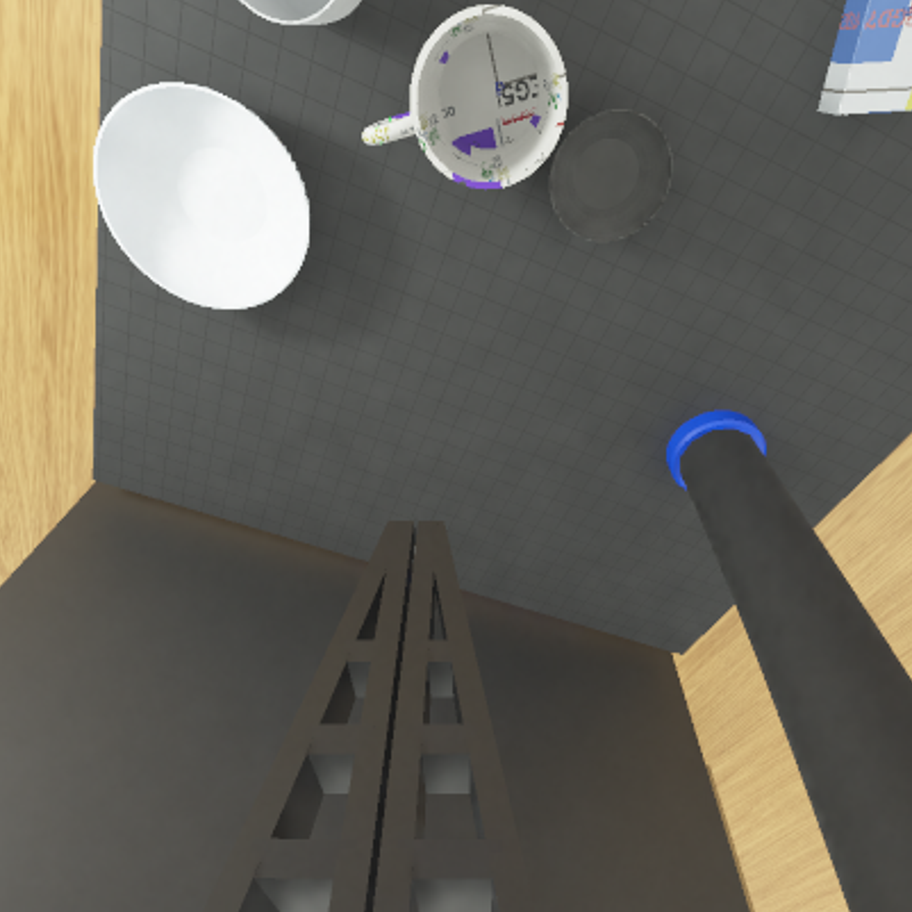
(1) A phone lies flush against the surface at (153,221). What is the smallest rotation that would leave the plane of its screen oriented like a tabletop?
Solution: roughly 33°
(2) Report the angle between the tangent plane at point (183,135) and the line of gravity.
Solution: roughly 64°
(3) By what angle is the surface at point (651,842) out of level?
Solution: roughly 90°
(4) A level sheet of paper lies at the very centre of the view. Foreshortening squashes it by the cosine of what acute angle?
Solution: roughly 36°
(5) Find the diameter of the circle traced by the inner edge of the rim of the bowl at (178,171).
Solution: roughly 151 millimetres
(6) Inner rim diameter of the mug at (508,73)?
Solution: roughly 82 millimetres
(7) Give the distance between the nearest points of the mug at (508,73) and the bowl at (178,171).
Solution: roughly 58 millimetres
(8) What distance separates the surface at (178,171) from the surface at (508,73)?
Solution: roughly 259 millimetres
